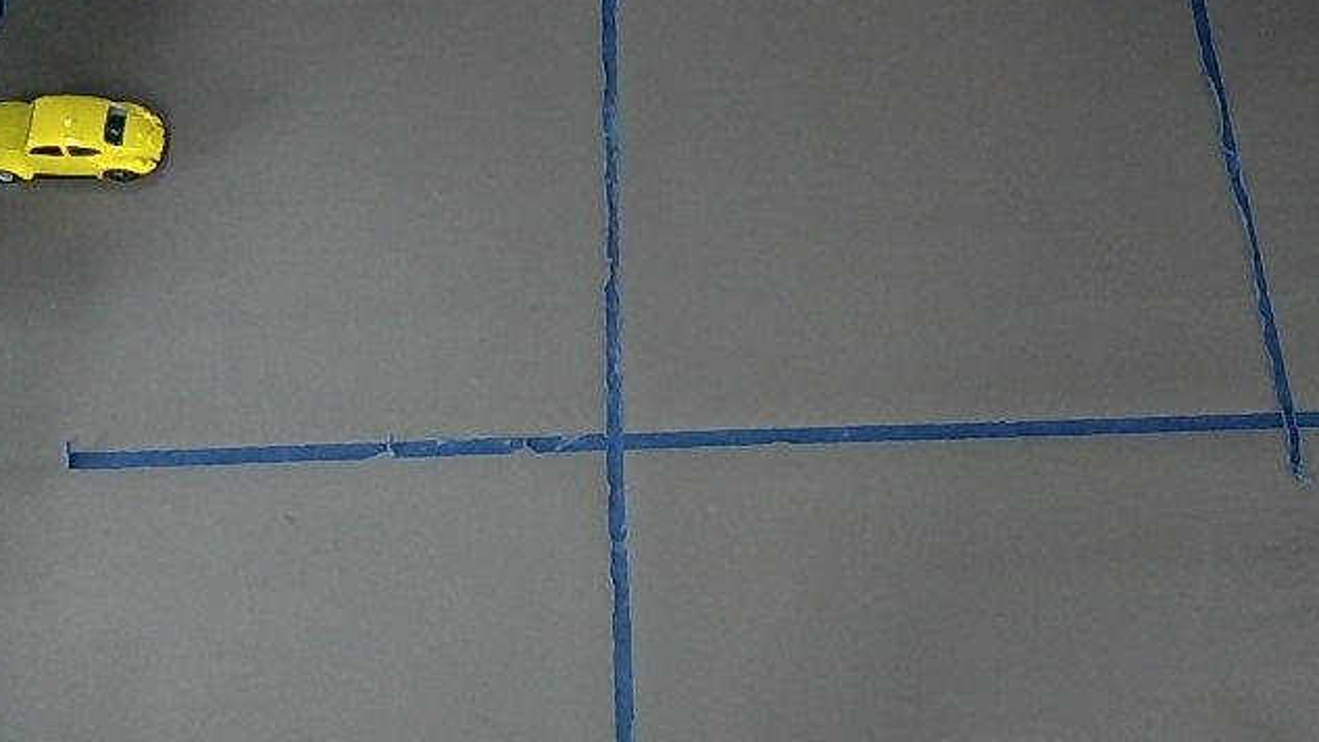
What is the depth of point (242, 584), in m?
0.790
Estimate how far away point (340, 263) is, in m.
0.877
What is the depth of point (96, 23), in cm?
92.9
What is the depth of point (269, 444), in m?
0.821
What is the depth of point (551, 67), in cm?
93.3
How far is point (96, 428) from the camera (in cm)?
82.2
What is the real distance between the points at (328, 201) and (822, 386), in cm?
32.2
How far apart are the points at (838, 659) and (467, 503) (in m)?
0.224
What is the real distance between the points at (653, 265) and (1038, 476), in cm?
26.0
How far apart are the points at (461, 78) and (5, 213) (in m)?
0.287
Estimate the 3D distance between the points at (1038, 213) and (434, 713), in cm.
46.6
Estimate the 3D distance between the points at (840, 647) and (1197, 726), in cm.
19.6
